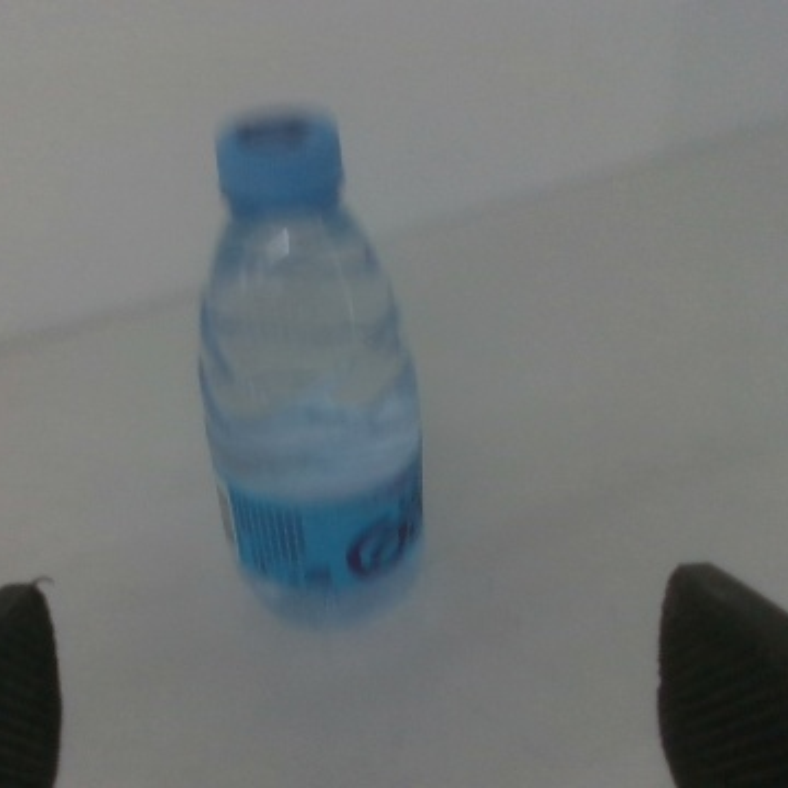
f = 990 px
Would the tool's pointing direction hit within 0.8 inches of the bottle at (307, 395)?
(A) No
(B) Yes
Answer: A
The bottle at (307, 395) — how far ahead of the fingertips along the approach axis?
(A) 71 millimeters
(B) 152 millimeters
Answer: B
